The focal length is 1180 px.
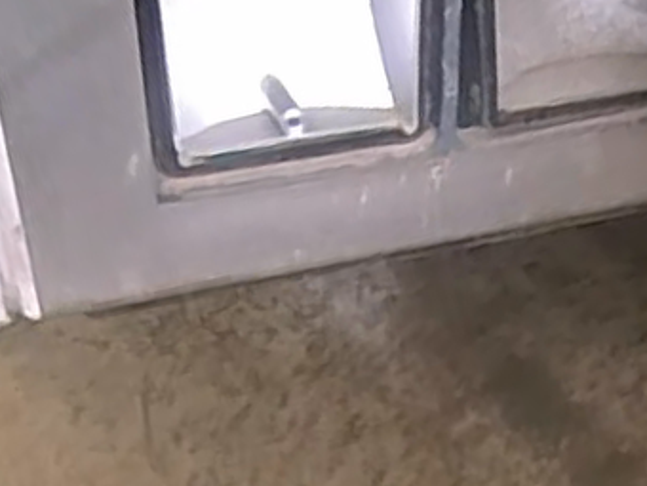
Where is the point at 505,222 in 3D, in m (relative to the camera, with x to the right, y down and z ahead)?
(0.056, -0.007, 0.362)

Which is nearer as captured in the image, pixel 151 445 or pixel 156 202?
pixel 156 202

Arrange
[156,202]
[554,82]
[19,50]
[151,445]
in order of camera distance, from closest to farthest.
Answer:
[19,50], [156,202], [554,82], [151,445]

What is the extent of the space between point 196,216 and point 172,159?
0.017 m

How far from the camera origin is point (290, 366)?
4.279 feet

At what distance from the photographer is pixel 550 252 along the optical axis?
1.490m

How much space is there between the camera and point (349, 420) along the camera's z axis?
123.4 centimetres

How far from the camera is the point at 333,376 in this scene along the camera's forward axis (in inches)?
50.82

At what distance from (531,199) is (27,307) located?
0.150 meters

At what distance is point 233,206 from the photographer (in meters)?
0.329

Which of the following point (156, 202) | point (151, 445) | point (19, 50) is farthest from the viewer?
point (151, 445)

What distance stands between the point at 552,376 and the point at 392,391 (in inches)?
7.06

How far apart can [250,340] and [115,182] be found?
3.403 ft

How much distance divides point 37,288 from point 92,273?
0.048ft

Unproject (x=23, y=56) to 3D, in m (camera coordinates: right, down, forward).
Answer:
(-0.069, -0.043, 0.290)

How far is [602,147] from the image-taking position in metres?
0.360

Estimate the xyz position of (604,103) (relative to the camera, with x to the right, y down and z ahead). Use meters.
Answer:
(0.086, -0.043, 0.356)

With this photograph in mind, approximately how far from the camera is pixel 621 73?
0.369 m

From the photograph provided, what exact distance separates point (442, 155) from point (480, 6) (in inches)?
1.75

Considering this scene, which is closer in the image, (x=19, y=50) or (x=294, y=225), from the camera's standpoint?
(x=19, y=50)

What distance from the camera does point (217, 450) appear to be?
119.8cm

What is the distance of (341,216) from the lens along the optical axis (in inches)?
13.39
